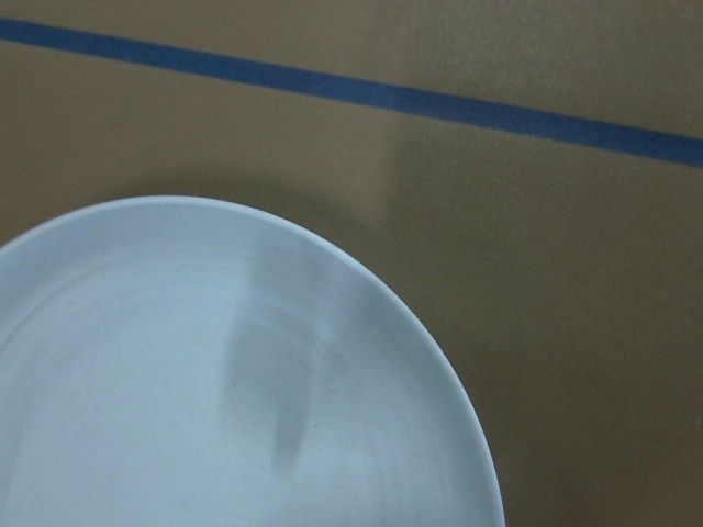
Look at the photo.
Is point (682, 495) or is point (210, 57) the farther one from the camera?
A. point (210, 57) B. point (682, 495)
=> A
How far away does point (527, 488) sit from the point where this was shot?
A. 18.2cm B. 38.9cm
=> A
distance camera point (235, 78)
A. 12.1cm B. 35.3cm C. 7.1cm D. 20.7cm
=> D
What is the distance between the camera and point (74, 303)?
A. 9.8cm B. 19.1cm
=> B
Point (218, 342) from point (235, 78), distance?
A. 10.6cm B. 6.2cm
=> A
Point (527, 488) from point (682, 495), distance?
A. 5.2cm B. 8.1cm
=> A
